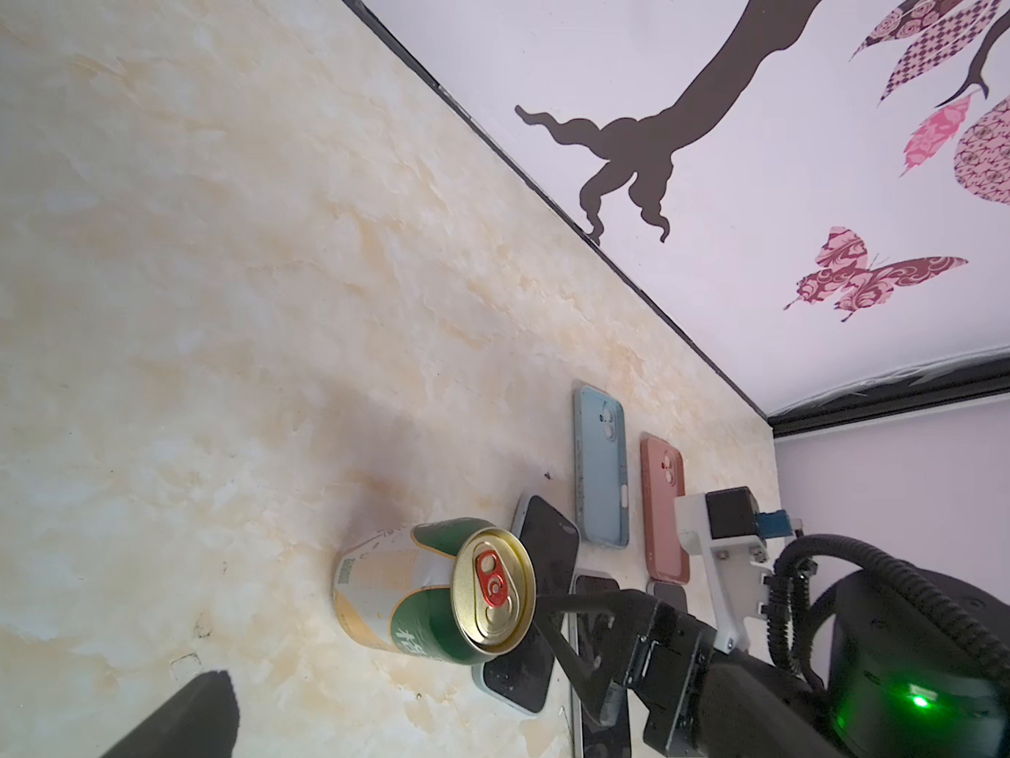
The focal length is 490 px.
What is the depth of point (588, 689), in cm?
26.6
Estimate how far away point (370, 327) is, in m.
0.36
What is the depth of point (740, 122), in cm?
50.6
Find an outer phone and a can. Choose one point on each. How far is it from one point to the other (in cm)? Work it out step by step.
Outer phone: at (601, 454), depth ≈ 51.5 cm
Can: at (435, 585), depth ≈ 22.2 cm
Difference across the image ≈ 16.0 cm
Depth difference = 51.5 - 22.2 = 29.3 cm
Straight-line distance = √(difference across the image² + depth difference²) = √(16.0² + 29.3²) = 33.4 cm
